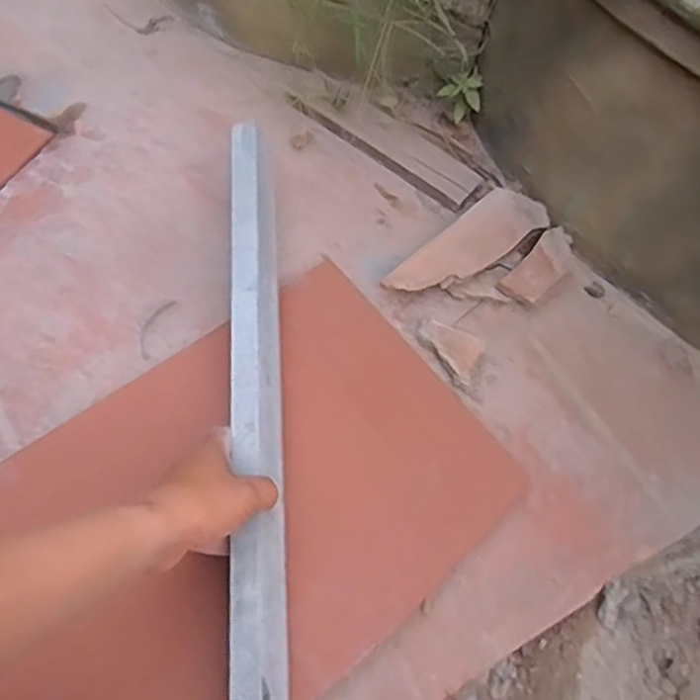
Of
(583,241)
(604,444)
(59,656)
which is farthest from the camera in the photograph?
(583,241)

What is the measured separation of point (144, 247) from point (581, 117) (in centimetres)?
47.5

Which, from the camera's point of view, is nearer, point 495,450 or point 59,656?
point 59,656

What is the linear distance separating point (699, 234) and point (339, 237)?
1.200 feet

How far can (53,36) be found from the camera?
86.9 cm

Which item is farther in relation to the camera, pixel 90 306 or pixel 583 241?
pixel 583 241

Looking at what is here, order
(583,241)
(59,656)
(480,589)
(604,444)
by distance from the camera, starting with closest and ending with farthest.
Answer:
(59,656), (480,589), (604,444), (583,241)

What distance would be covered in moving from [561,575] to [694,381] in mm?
273

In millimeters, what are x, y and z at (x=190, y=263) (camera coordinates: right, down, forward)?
(-169, -92, 693)

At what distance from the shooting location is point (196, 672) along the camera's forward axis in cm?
52.9

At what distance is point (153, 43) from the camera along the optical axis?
881 mm

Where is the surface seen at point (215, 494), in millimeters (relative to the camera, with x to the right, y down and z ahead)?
(-93, 100, 450)

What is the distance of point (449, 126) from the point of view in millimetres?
835

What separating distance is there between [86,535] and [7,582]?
0.168 feet

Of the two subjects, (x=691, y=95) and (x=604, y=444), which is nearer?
(x=691, y=95)

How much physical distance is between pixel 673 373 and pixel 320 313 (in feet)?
1.29

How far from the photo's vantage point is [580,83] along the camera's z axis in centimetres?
64.4

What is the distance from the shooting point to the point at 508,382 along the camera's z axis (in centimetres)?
68.3

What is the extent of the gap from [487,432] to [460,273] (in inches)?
7.00

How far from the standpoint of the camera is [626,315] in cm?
73.8

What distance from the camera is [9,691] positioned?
0.51 meters

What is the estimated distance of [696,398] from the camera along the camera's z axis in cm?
70.3

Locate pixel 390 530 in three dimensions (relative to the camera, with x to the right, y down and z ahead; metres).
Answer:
(0.036, 0.164, 0.593)
